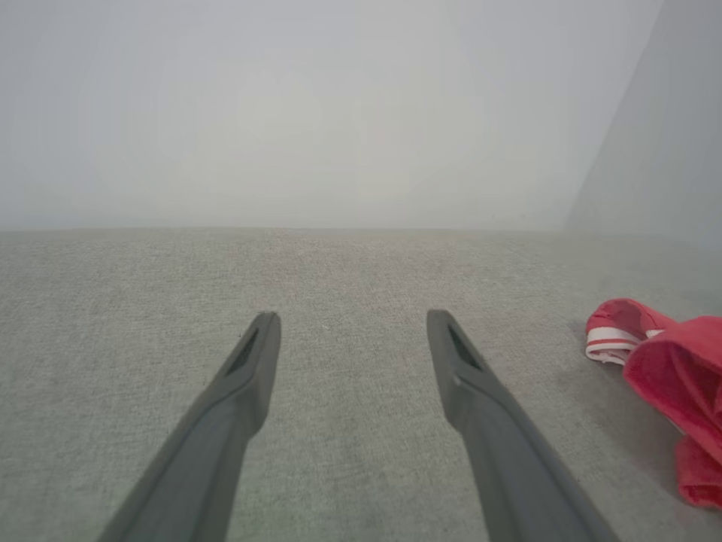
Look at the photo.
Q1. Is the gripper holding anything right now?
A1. No, its two fingers are open with nothing between them.

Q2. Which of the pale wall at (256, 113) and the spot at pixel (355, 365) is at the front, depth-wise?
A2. the spot at pixel (355, 365)

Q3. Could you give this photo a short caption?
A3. Open gripper near a crumpled red cloth

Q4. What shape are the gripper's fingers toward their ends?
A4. Tapered, with narrow rounded tips

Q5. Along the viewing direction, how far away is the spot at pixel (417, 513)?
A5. 0.151 meters

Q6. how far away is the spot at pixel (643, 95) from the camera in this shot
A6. 0.569 meters

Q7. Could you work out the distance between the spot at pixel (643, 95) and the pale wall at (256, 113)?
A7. 0.603 meters

